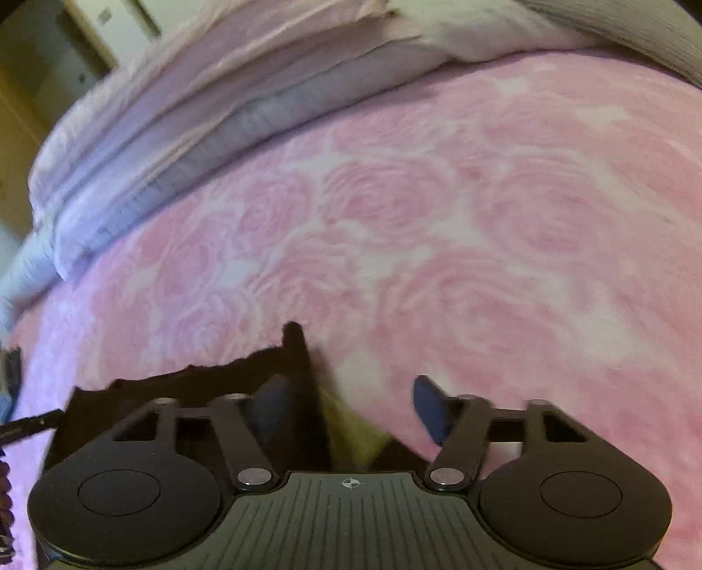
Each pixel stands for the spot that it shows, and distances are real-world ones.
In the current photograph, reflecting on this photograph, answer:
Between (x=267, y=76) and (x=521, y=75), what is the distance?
0.333 meters

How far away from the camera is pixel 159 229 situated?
0.417 m

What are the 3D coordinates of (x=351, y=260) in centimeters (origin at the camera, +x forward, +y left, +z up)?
(24.7, 0.1, 3.5)

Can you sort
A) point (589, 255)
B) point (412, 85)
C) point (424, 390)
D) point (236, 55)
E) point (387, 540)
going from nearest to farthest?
point (387, 540) → point (424, 390) → point (589, 255) → point (236, 55) → point (412, 85)

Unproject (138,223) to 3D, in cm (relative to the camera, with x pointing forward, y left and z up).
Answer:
(46.9, 37.4, 14.4)

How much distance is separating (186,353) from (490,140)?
34.4 centimetres

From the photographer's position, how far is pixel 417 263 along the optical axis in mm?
223

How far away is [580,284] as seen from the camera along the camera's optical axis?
0.168m

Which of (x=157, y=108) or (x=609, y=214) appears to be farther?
(x=157, y=108)

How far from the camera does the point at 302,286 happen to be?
0.831ft

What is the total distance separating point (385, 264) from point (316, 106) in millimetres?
283

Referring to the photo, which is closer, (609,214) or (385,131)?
(609,214)

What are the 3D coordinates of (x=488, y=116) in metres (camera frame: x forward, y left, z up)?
(0.282, -0.143, 0.201)

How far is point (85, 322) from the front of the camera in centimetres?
39.5

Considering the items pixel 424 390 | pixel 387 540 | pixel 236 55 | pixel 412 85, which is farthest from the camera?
pixel 412 85

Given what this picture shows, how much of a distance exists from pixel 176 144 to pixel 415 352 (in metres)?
0.434

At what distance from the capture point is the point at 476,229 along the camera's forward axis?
21.9 centimetres

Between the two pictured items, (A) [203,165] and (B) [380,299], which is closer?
(B) [380,299]

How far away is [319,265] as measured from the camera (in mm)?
258

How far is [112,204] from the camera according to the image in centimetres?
42.7

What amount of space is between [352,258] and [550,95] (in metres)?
0.312

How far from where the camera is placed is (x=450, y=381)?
172 mm

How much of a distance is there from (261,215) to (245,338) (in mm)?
146
